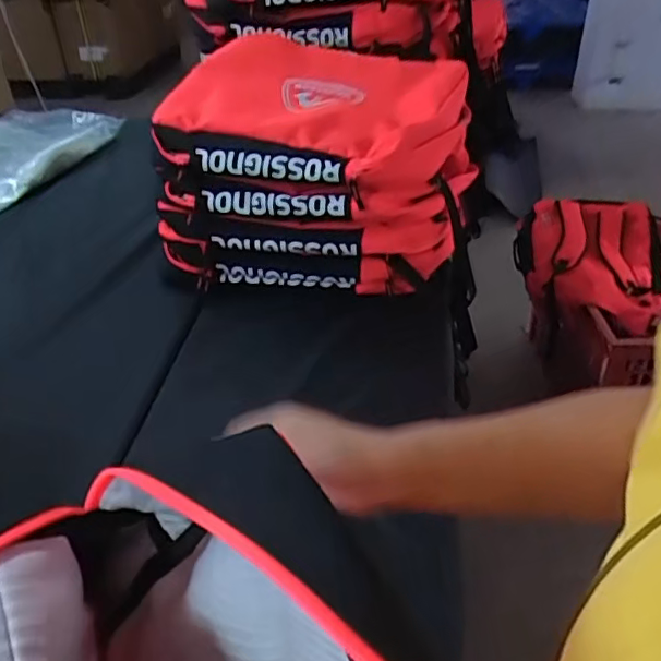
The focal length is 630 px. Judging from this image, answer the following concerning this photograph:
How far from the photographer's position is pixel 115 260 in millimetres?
1468

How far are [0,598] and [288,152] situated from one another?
0.785 m

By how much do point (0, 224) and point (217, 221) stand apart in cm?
70.7

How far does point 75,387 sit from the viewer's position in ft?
3.915

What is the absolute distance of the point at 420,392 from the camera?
1.045 m

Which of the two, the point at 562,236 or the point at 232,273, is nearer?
the point at 232,273

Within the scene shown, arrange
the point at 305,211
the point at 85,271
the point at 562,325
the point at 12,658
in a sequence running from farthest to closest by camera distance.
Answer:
the point at 562,325 → the point at 85,271 → the point at 305,211 → the point at 12,658

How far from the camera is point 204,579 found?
30.5cm

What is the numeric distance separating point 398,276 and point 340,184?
0.186 m

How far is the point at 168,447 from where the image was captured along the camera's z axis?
0.873 m

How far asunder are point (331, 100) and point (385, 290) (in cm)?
33.8

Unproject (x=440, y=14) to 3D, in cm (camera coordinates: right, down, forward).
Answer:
(22.3, -64.3, 129.1)

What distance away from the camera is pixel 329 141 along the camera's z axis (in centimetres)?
97.5

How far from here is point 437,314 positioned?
105.8cm

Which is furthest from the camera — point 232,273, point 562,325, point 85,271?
point 562,325

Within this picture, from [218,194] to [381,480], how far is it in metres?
0.689

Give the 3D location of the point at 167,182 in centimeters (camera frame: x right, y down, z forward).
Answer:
(-26.2, -23.7, 101.6)

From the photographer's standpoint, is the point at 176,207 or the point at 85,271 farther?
the point at 85,271

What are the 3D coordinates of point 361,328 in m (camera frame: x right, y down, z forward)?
(0.051, -0.003, 1.036)

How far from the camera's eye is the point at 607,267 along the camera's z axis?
1.786 meters

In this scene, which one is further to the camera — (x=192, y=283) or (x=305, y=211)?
(x=192, y=283)

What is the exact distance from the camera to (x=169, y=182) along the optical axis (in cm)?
101.6

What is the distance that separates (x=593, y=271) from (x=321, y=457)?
5.035 ft
